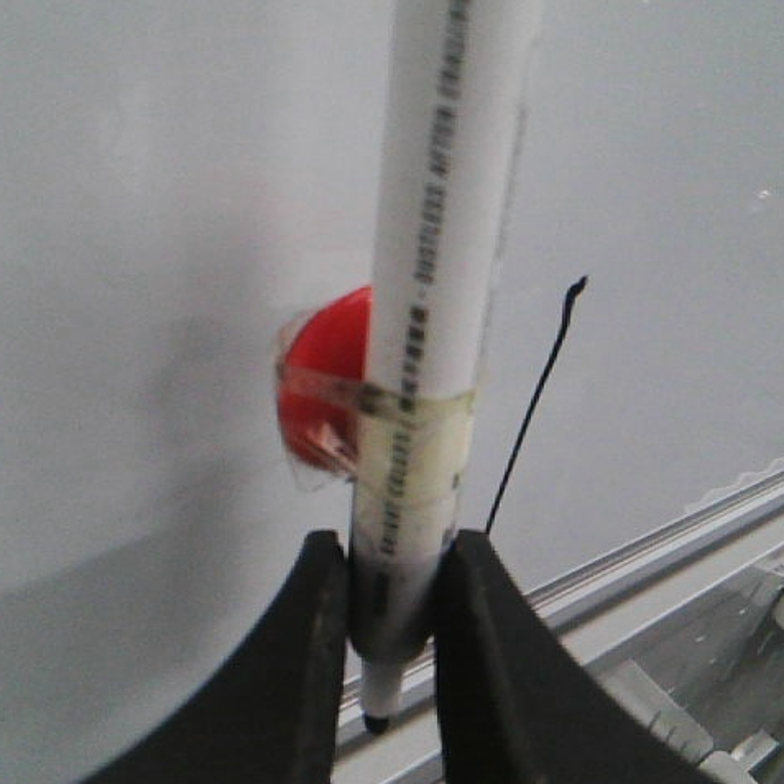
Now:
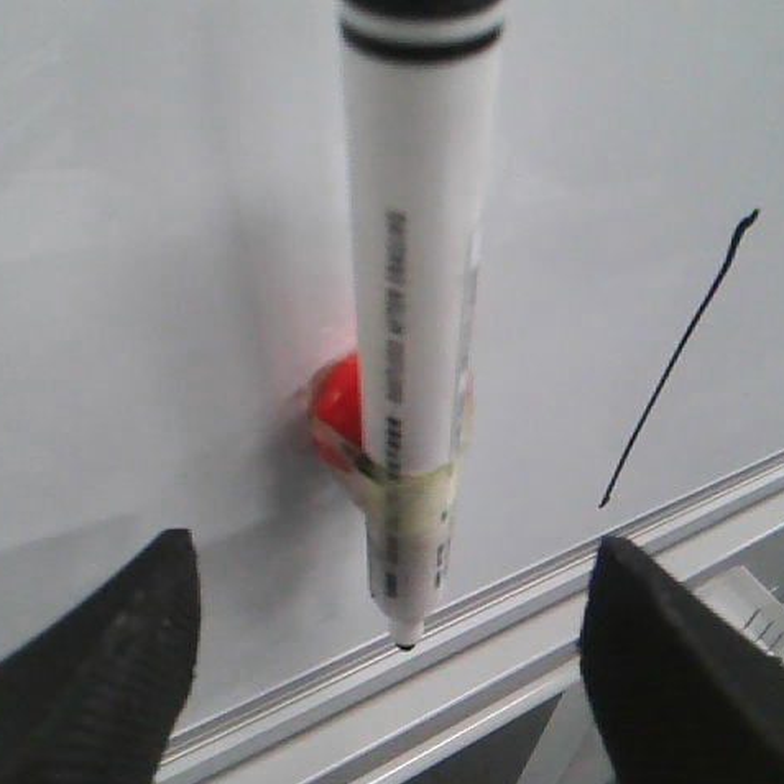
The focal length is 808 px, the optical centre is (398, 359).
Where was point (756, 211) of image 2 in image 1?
[584, 279]
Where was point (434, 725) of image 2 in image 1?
out of view
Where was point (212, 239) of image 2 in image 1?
out of view
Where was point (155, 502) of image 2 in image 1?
out of view
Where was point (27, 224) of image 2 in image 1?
out of view
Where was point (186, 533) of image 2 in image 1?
on the gripper
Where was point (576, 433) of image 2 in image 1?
hidden
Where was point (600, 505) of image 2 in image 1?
hidden
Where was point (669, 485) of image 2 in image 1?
[540, 566]
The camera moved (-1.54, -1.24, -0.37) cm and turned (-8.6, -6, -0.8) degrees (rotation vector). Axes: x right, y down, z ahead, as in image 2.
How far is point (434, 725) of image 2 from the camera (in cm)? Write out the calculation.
Same point in image 1: out of view, so can't triangulate
Depth by eye: about 26.2 cm
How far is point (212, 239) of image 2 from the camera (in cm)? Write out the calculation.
Same point in image 1: out of view, so can't triangulate
Depth by eye: about 10.8 cm
